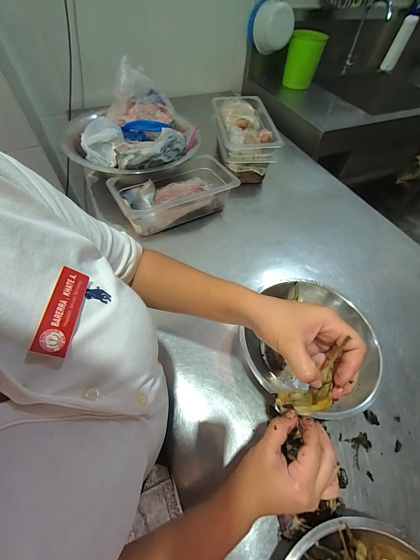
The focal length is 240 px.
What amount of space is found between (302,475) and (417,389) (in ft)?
1.21

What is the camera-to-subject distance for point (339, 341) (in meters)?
0.22

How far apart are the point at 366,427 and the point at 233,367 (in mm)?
241

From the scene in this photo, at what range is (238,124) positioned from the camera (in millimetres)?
773

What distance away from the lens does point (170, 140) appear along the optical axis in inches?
25.96

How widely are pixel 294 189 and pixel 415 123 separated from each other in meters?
0.91

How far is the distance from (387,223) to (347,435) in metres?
0.62

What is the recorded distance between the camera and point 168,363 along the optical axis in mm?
450

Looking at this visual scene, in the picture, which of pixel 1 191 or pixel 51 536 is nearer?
pixel 51 536

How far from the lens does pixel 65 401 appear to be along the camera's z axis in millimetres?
154

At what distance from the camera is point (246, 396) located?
1.391 feet

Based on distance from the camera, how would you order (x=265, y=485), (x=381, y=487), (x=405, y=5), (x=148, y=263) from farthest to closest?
1. (x=405, y=5)
2. (x=381, y=487)
3. (x=148, y=263)
4. (x=265, y=485)

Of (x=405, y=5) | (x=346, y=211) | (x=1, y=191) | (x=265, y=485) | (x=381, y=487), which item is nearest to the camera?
(x=1, y=191)

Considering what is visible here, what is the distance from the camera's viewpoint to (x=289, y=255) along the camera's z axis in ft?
2.03

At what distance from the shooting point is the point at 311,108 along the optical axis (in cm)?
117.1

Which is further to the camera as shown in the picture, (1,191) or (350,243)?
(350,243)

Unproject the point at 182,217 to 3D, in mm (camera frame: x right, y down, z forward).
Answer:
(-75, -172, 657)

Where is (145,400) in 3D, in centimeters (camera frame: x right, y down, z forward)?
(-5.7, 10.6, 21.2)

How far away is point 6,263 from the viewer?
0.524ft

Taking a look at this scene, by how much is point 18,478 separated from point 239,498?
19.4 cm

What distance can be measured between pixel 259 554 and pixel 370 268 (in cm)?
59.6

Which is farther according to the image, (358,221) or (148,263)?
(358,221)

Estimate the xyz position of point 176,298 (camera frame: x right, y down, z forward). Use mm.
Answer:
(-43, 23, 308)
